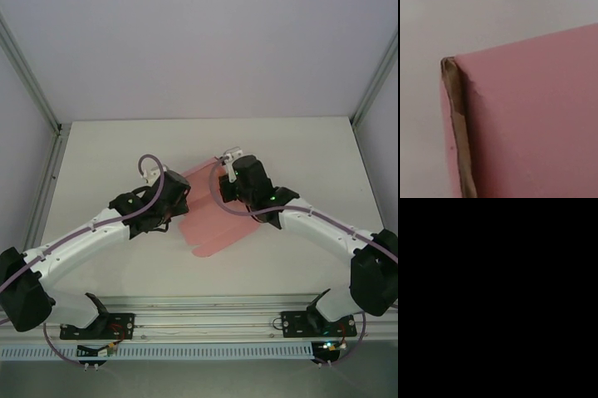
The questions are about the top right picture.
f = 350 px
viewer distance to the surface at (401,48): 28.9 centimeters
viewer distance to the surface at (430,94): 28.7 centimeters
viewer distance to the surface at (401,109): 27.4 centimeters
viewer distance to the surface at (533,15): 35.3 centimeters
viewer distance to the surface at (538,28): 35.0 centimeters
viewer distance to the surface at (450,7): 31.9 centimeters
